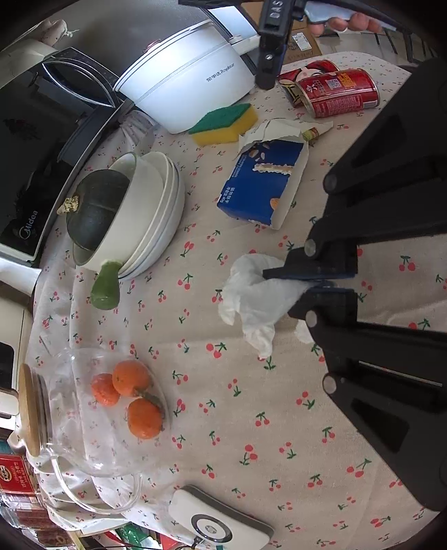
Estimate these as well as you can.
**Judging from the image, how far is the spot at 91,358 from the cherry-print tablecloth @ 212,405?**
16.7 cm

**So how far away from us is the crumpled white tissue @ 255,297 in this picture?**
11.6 cm

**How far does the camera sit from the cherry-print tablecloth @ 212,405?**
14.4 cm

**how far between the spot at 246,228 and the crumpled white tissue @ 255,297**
8.5 cm

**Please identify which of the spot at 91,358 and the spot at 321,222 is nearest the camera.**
the spot at 321,222

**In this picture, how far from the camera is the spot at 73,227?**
19.0 cm

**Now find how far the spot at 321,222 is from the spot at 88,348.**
27.8 cm

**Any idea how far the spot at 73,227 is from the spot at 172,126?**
26.3 cm

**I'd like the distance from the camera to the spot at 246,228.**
18.0 cm

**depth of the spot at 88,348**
22.6 cm

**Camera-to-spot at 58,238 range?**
24.5 cm

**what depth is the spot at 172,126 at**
30.1 cm

